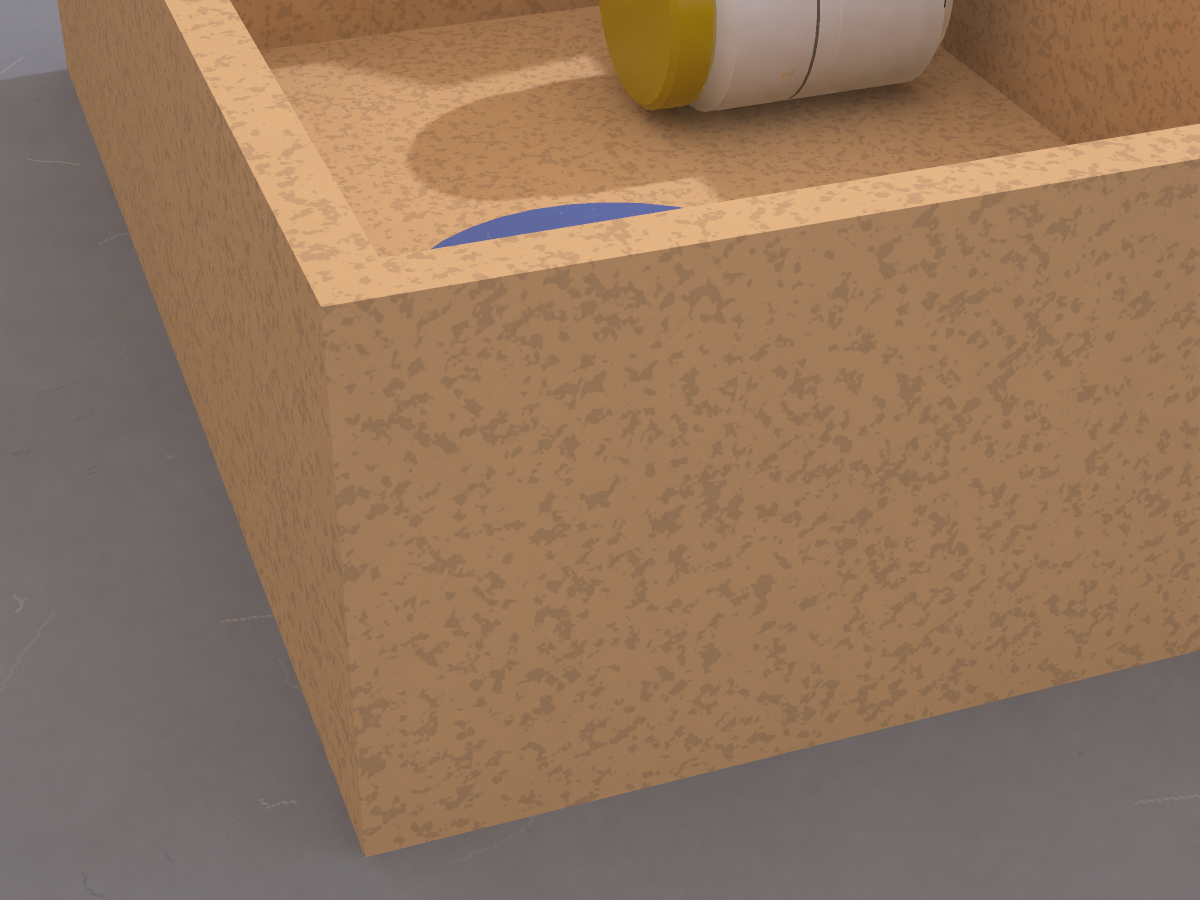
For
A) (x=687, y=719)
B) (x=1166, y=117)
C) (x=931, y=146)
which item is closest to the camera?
(x=687, y=719)

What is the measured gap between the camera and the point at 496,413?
352 mm

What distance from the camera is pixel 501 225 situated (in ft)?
1.62

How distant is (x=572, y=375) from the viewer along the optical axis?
0.35 meters

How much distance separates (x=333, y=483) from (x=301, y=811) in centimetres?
8.7

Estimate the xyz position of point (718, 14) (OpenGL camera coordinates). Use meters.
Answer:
(0.036, 0.132, -0.630)

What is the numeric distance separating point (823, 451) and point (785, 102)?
32.1cm

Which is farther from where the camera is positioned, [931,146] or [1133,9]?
[931,146]

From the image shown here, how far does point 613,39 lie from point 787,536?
12.83 inches

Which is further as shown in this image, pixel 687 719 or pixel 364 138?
pixel 364 138

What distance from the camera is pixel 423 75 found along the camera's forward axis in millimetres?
698

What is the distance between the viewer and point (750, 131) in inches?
26.08

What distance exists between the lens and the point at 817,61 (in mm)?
648

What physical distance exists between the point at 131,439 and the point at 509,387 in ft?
0.64

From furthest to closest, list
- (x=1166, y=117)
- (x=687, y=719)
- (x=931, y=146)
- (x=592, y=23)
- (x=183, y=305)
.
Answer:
1. (x=592, y=23)
2. (x=931, y=146)
3. (x=1166, y=117)
4. (x=183, y=305)
5. (x=687, y=719)

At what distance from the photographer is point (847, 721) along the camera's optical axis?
422mm

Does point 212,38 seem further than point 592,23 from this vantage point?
No

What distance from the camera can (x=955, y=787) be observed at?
0.41m

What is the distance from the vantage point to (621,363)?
1.167 feet

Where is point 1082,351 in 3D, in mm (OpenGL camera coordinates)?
(91, 19, -391)

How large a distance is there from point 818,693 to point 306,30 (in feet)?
1.27

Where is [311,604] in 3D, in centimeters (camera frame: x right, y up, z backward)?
(-5.6, -3.0, -40.1)

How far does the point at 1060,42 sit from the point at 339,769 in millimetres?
363
